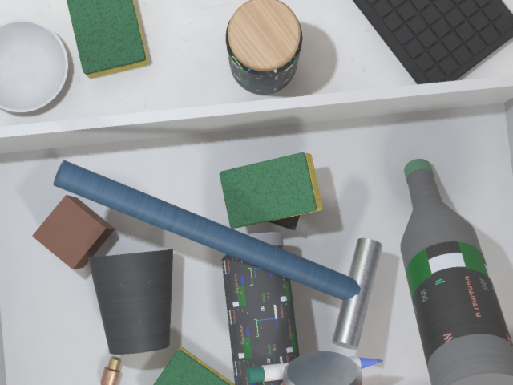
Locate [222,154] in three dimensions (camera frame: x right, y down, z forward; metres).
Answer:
(-0.038, -0.042, 0.945)

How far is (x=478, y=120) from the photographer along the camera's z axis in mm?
947

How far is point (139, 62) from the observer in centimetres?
93.3

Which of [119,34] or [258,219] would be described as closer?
[258,219]

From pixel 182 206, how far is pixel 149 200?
0.170m

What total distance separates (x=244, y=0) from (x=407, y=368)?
1.469ft

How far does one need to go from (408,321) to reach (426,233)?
0.527ft

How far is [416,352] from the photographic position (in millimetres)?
933

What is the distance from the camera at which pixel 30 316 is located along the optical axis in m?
0.936

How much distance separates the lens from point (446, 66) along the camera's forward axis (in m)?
0.936

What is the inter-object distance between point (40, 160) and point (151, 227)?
14.5 cm

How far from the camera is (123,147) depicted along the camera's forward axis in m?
0.946

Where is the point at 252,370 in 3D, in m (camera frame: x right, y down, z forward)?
(-0.003, 0.168, 0.804)

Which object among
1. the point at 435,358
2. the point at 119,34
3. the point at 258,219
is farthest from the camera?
the point at 119,34

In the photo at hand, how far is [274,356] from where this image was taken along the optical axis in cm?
82.2

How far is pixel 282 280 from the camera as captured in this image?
2.767 feet

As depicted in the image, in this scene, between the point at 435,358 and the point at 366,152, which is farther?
the point at 366,152

